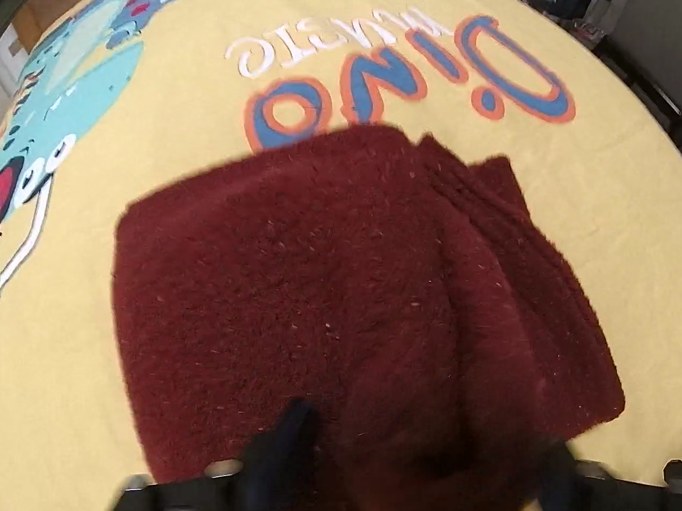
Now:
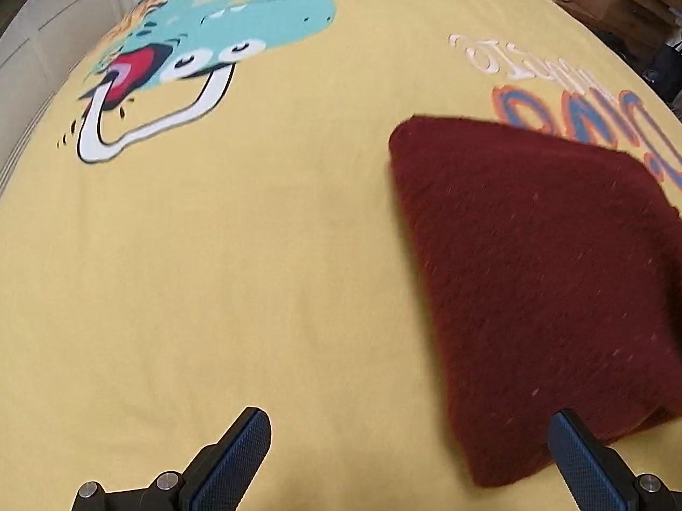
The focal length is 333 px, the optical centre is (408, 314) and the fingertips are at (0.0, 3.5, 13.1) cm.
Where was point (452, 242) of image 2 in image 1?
[130, 350]
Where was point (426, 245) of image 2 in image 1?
[124, 354]
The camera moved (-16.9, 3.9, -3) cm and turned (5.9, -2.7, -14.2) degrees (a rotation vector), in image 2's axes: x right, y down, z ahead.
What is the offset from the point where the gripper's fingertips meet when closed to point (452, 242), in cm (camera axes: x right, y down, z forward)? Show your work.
Same point in image 1: (130, 350)
Lens distortion: too large to triangulate
Estimated depth ≈ 17.4 cm
Right of the camera = (x - centre x) * depth / focal length = (452 - 408) * 17.4 / 333 = 2.3 cm
Down from the camera = (y - centre y) * depth / focal length = (242 - 314) * 17.4 / 333 = -3.8 cm
Offset = (right, down, depth) - fingertips = (2.3, -3.8, 17.4) - (0.0, 3.5, 13.1) = (2.3, -7.3, 4.3) cm
Between the fingers? no
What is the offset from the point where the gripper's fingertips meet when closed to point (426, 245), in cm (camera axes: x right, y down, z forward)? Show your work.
Same point in image 1: (124, 354)
Lens distortion: too large to triangulate
Estimated depth ≈ 18.1 cm
Right of the camera = (x - centre x) * depth / focal length = (426 - 408) * 18.1 / 333 = 1.0 cm
Down from the camera = (y - centre y) * depth / focal length = (245 - 314) * 18.1 / 333 = -3.8 cm
Offset = (right, down, depth) - fingertips = (1.0, -3.8, 18.1) - (0.0, 3.5, 13.1) = (1.0, -7.3, 5.0) cm
Between the fingers? no
